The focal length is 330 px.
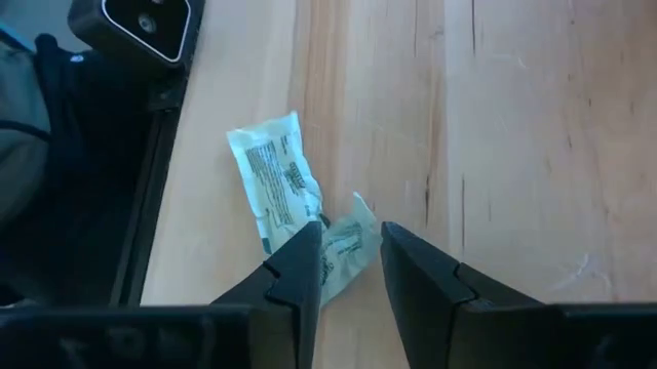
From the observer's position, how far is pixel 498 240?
4.35 inches

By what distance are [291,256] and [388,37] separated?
11.5cm

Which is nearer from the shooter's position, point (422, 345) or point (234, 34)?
point (422, 345)

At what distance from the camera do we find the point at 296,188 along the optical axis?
139 millimetres

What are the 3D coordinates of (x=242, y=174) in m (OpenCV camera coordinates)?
(-0.037, -0.004, 0.148)

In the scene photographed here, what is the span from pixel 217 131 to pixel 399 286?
0.411 ft

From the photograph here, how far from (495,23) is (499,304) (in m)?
0.119

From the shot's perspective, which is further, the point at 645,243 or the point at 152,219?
the point at 152,219

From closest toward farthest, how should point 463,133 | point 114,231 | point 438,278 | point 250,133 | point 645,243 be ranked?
point 438,278 → point 645,243 → point 463,133 → point 250,133 → point 114,231

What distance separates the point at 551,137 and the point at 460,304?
8.4 cm

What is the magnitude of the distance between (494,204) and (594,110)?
45 millimetres

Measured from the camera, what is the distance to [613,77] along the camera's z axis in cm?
11.1

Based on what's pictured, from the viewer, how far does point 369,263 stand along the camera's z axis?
124 mm

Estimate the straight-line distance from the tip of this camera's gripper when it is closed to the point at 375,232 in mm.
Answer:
18

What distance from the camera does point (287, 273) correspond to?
2.74 inches

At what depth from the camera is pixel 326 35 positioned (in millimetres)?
163

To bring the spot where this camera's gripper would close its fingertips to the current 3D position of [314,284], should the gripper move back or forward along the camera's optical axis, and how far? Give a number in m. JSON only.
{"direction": "back", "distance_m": 0.030}

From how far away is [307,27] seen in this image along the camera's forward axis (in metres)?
0.169

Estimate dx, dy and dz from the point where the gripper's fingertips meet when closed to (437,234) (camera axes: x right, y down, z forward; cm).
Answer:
(2.9, 0.0, 0.9)

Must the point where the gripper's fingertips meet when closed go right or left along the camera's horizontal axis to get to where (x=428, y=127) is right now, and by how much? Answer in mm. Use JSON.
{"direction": "right", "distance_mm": 30}

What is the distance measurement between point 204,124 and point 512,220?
0.490 ft

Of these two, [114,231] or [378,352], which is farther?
[114,231]

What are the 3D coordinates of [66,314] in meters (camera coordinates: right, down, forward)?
(-0.027, 0.013, 0.034)

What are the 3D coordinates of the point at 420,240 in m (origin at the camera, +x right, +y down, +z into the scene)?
(0.026, 0.016, 0.090)

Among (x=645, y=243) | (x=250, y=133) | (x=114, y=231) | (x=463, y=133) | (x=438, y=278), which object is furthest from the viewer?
(x=114, y=231)

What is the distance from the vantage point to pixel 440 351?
6.7 cm

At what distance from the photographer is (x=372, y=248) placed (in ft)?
0.406
